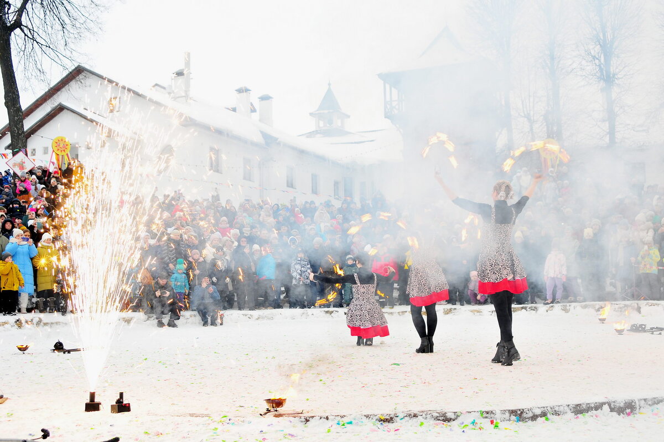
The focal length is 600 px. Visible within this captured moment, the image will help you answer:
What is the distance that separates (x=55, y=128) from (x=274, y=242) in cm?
1606

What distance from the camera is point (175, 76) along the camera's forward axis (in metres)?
27.5

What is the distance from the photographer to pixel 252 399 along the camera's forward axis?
5352mm

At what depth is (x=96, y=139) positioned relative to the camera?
76.6 feet

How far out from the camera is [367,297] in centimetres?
912

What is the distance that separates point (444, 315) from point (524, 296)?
228 centimetres

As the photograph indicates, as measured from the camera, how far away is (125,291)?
12.5 metres

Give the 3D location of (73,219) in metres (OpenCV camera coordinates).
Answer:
(-5.73, -0.04, 13.27)

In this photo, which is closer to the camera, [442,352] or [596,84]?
[442,352]

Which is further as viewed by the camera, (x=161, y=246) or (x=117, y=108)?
(x=117, y=108)

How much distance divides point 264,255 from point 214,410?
333 inches

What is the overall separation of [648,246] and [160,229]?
34.4ft

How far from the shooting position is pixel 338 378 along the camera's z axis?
6.27 metres

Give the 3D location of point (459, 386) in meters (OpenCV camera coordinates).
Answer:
(1.18, 1.54, 5.56)

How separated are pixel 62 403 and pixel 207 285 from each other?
6.72 m

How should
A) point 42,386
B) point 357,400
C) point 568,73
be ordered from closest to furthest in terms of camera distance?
point 357,400 → point 42,386 → point 568,73

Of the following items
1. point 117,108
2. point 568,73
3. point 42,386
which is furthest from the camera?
point 117,108

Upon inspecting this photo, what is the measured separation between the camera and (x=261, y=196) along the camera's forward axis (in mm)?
28391

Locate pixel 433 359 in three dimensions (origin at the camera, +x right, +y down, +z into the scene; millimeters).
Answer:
(1231, 1674, 7258)

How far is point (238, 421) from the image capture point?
4.50 meters

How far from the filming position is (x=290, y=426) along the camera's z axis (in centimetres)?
444

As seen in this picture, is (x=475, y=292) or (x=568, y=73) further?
(x=475, y=292)

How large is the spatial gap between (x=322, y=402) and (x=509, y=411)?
1.54m
